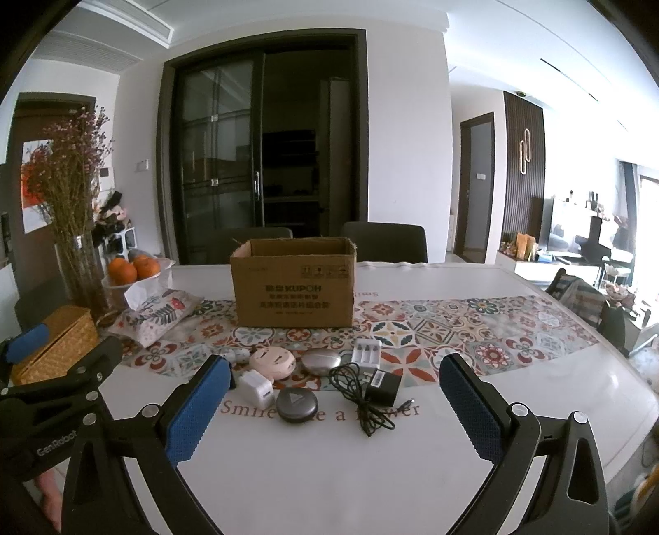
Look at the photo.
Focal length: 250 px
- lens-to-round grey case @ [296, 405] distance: 11 inches
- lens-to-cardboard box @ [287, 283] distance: 18 inches
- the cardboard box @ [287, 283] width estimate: 9 inches
